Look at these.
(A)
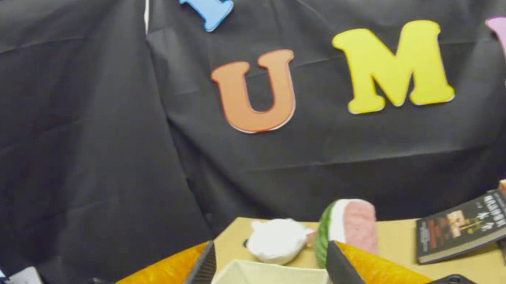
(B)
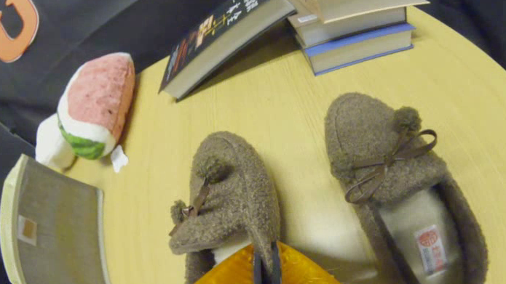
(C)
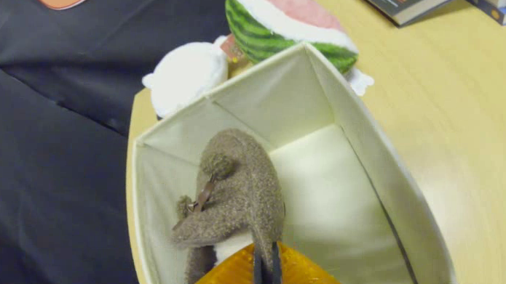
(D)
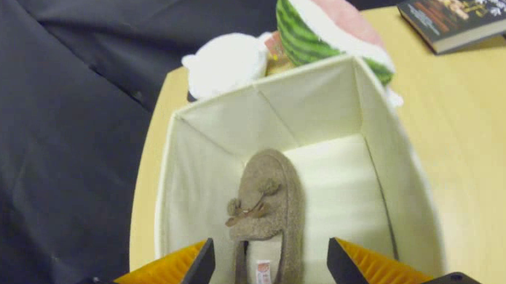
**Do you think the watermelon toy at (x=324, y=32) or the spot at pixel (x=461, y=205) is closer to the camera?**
spot at pixel (x=461, y=205)

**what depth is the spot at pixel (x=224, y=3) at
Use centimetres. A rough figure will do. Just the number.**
53

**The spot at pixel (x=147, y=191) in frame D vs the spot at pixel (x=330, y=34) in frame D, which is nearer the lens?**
spot at pixel (x=330, y=34) in frame D

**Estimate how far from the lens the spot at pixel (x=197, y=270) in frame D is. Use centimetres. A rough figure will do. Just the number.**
11

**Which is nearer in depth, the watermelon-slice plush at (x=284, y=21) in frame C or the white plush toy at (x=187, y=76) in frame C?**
watermelon-slice plush

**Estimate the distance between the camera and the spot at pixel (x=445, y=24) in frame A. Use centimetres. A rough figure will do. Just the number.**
45

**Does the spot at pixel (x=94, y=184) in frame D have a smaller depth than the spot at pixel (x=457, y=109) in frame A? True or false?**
False

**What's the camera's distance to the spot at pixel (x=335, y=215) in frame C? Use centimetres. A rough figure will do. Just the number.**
24

